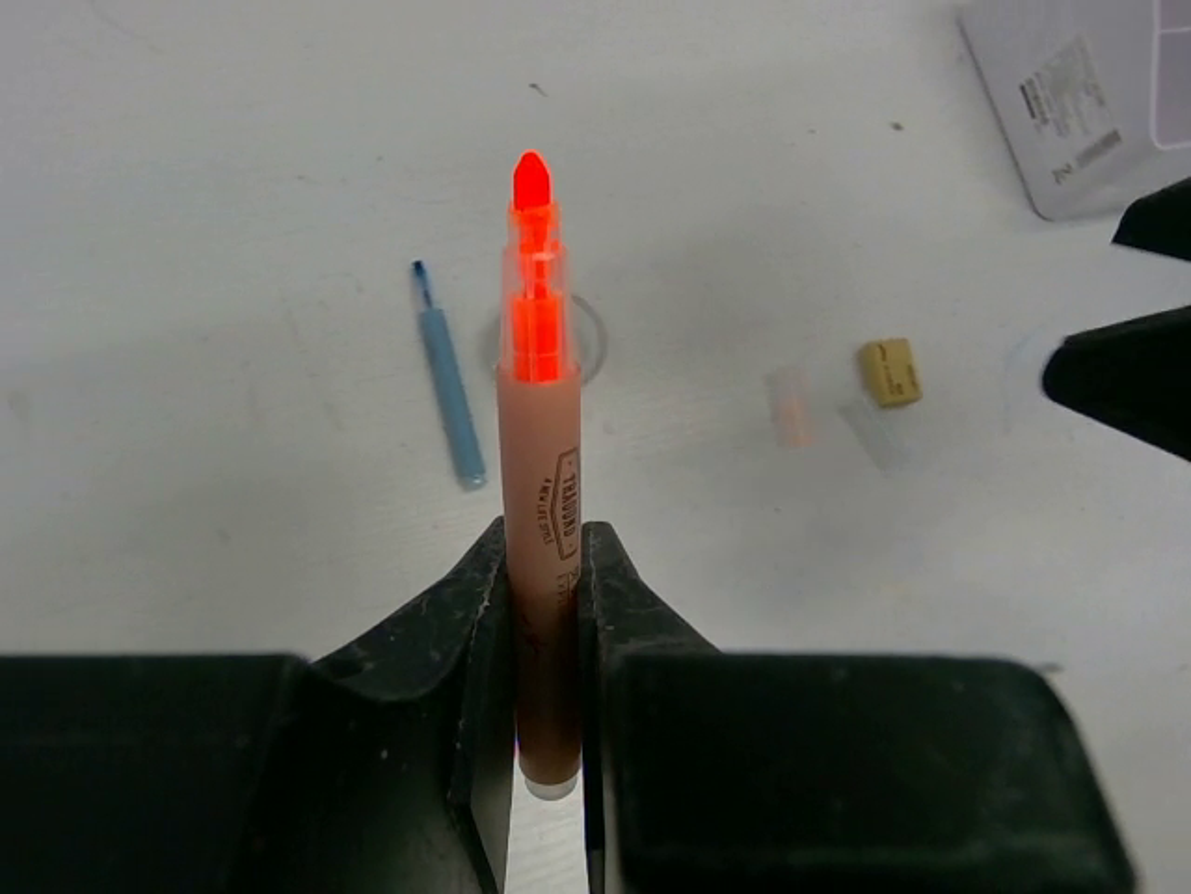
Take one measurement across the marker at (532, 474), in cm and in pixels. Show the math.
Physical size ≈ 1.0 cm
Endpoints: (503, 474), (577, 474)
Size in pixels = 577 − 503 = 74 px
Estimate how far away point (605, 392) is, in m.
0.34
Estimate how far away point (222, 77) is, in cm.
33.3
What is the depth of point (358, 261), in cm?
32.8
